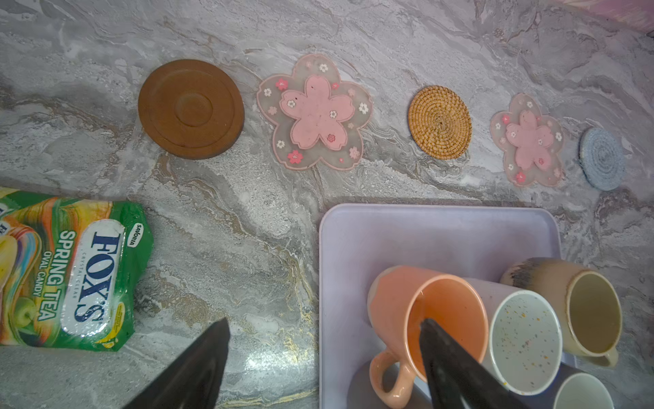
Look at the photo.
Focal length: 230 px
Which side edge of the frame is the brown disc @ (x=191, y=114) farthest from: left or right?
Right.
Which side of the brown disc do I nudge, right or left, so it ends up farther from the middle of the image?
Right.
